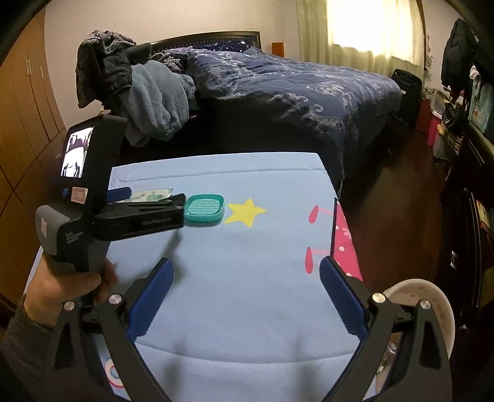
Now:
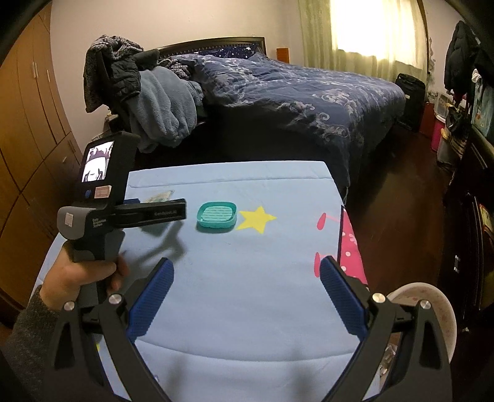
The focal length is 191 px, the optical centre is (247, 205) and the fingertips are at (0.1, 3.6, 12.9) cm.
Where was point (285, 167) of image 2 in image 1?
[277, 159]
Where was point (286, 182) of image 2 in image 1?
[279, 174]
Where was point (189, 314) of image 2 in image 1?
[182, 314]
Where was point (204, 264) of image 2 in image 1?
[193, 261]
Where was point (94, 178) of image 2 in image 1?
[71, 174]
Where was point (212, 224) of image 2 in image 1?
[199, 217]
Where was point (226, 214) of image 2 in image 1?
[213, 207]
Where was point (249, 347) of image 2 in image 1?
[243, 349]
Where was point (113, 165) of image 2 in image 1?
[91, 158]
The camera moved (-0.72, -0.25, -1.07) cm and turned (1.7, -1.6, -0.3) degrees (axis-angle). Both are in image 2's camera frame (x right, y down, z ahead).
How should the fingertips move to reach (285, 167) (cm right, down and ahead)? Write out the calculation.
In image 1: (277, 159)
Lens distortion: small
Without the rotation = (277, 159) rotated by (-1.7, 1.6, 0.3) degrees = (282, 165)
Parallax in x = 282 - 285 = -3 px, too small to triangulate
Depth by eye ~ 33.5 cm
Right of the camera ~ 6.8 cm
Down from the camera ~ -6.9 cm
From the fingertips = (right, down, depth) - fingertips = (6.8, -6.9, 33.5) - (0.1, 3.6, 12.9) = (6.7, -10.5, 20.6) cm
Between the fingers? no
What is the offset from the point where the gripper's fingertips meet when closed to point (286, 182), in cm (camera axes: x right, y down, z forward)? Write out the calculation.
In image 1: (279, 174)
Lens distortion: small
Without the rotation = (279, 174) rotated by (-1.7, 1.6, 0.3) degrees = (285, 180)
Parallax in y = 180 - 182 = -2 px, too small to triangulate
Depth by eye ~ 30.2 cm
Right of the camera = (x - centre x) * depth / focal length = (286 - 247) * 30.2 / 191 = 6.2 cm
Down from the camera = (y - centre y) * depth / focal length = (182 - 205) * 30.2 / 191 = -3.6 cm
From the fingertips = (right, down, depth) - fingertips = (6.2, -3.6, 30.2) - (0.1, 3.6, 12.9) = (6.1, -7.2, 17.3) cm
Between the fingers? no
